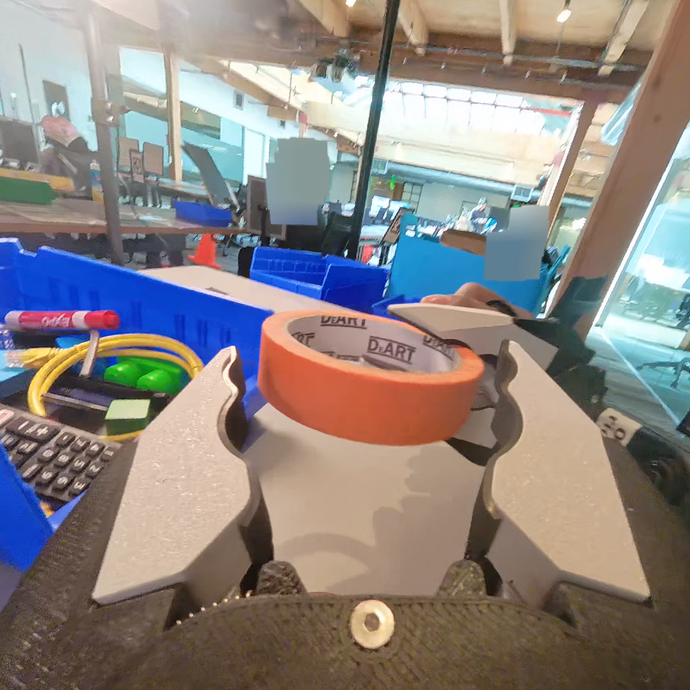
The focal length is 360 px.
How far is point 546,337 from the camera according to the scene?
0.191 metres

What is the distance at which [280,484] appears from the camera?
0.876ft

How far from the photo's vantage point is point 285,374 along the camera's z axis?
12.7cm

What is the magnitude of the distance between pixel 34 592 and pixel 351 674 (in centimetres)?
5.2

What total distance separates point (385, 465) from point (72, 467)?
21.5cm

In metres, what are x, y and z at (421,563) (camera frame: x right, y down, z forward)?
(0.051, 0.144, 0.219)

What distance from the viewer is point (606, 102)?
4.775 m

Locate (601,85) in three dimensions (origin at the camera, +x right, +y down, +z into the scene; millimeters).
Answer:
(3300, -3236, 4738)

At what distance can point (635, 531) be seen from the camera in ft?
0.192

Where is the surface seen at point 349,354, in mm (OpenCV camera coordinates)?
(4, 7, 186)

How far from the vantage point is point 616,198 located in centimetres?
140.3

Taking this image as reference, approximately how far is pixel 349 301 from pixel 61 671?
0.838m

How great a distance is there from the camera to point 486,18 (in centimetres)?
477.4

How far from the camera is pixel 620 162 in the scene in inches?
54.26

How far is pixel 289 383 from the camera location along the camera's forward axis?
0.127 meters
